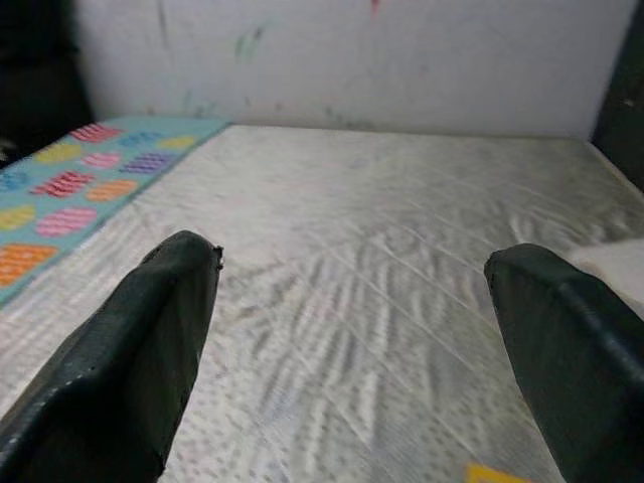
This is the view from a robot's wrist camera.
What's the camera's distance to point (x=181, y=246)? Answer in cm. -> ~8.9 cm.
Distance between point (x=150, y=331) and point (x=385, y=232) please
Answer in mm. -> ~846 mm.
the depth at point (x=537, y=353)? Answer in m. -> ~0.083 m.
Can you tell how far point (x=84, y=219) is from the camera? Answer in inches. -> ~39.1 in.
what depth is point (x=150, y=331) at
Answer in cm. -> ~6.5 cm.
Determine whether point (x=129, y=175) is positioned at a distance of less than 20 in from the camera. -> No.
